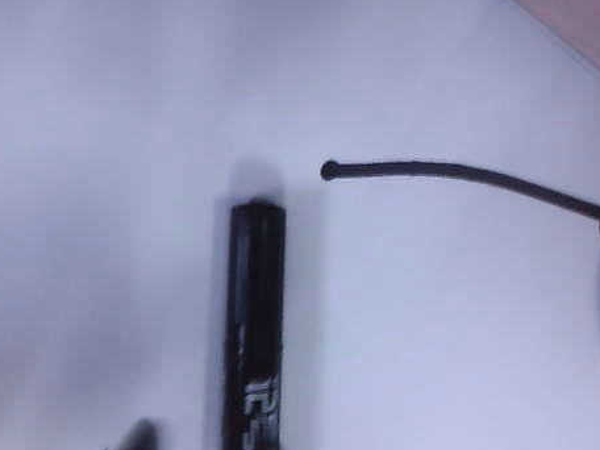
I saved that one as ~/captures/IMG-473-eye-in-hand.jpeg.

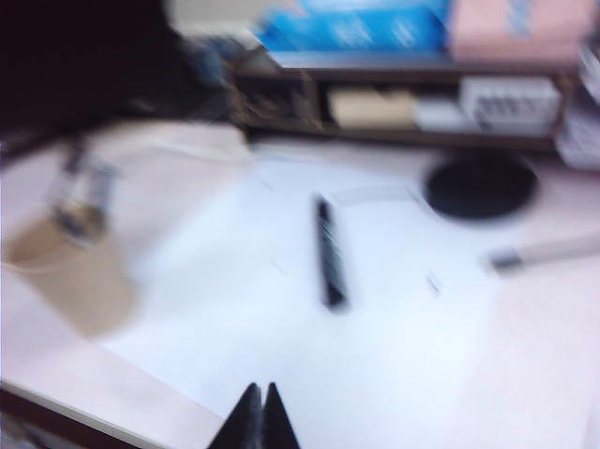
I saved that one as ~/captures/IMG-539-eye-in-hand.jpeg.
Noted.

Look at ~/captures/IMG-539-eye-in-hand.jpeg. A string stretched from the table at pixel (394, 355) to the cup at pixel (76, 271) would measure 22 cm.
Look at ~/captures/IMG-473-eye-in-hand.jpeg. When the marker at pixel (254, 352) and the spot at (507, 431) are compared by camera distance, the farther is the spot at (507, 431).
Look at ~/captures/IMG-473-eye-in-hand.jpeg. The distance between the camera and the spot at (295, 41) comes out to 15 cm.
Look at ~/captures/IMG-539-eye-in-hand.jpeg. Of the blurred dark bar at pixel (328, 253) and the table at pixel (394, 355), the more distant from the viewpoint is the blurred dark bar.
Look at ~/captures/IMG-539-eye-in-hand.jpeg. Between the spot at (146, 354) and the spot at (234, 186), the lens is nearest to the spot at (146, 354).
